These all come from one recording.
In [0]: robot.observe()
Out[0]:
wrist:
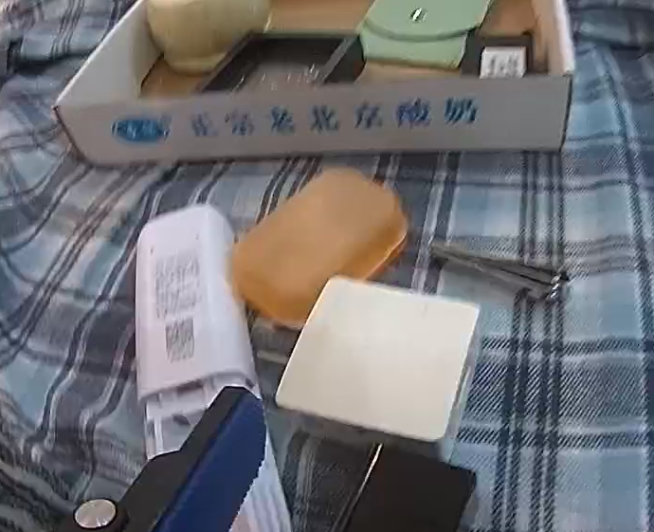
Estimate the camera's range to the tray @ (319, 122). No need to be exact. 0.24 meters
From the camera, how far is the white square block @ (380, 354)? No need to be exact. 0.16 meters
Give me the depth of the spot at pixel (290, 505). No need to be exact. 0.16 meters
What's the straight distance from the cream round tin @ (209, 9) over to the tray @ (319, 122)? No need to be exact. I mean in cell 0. 0.11 meters
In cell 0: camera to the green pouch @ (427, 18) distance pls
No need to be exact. 0.30 meters
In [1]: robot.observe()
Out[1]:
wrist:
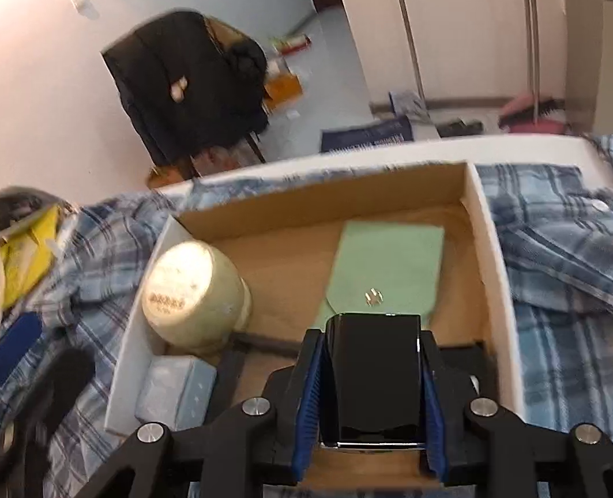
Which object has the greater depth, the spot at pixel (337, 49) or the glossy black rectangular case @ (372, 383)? The spot at pixel (337, 49)
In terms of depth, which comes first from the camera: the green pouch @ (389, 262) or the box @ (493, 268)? The box
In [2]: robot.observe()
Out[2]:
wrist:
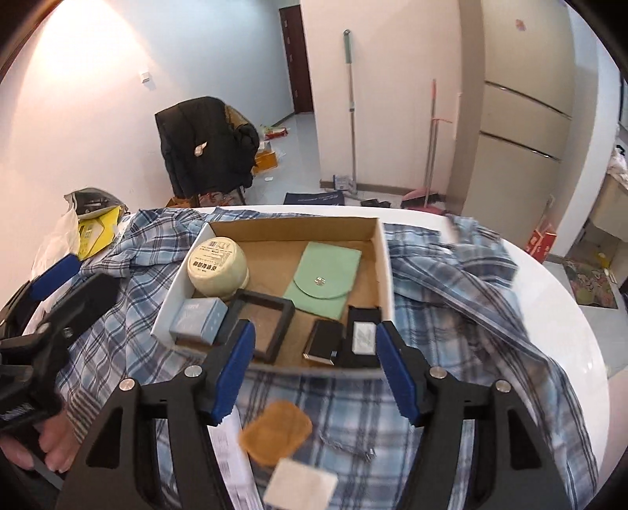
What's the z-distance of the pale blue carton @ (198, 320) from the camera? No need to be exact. 0.22 meters
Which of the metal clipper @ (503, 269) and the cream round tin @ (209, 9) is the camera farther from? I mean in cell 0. The cream round tin
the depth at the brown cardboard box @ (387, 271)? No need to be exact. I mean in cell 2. 0.23 meters
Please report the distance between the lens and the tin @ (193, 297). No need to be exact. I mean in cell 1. 0.21 meters
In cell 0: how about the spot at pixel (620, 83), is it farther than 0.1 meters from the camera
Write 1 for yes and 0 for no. 1
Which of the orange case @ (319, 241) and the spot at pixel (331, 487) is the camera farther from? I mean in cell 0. The orange case @ (319, 241)
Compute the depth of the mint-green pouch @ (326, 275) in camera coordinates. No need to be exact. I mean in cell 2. 0.28 meters
